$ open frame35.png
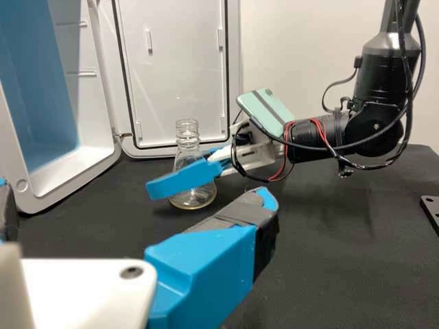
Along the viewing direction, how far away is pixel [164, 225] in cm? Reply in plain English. Maybe 43.9 cm.
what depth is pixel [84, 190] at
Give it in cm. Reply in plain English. It's 54.5 cm away.
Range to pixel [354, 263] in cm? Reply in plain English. 36.0 cm from the camera.
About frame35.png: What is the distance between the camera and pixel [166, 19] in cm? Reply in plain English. 59.4 cm from the camera.
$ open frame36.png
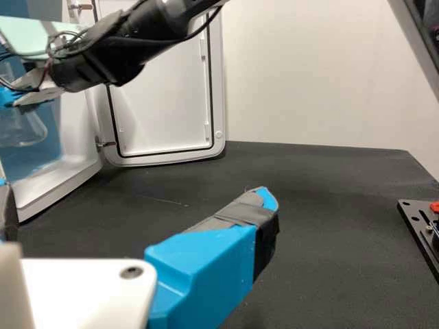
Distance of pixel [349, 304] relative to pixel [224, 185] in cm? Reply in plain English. Close to 30.9 cm.
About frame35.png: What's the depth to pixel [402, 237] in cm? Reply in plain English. Approximately 40.3 cm.
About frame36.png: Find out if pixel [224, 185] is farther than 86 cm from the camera No.
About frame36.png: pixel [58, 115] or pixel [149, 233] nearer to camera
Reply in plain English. Pixel [149, 233], I think.
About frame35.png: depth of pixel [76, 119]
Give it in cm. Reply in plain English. Maybe 64.6 cm.
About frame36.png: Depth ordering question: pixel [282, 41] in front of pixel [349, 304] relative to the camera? No.
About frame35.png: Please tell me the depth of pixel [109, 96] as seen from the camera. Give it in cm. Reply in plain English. 62.3 cm, roughly.
